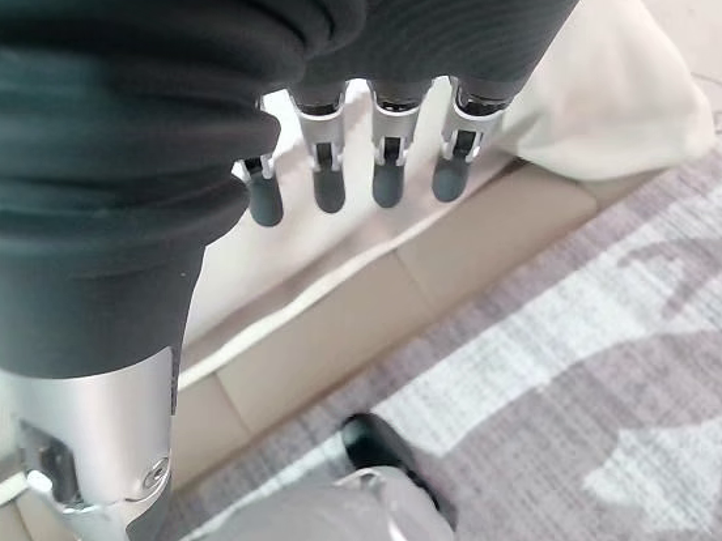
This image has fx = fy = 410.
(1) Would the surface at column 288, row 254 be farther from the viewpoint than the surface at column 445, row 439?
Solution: No
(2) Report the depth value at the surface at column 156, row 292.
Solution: 2.3 inches
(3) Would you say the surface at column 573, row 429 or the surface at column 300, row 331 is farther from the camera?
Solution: The surface at column 573, row 429
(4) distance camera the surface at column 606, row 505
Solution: 22.5 inches
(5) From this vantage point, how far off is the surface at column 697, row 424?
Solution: 23.8 inches
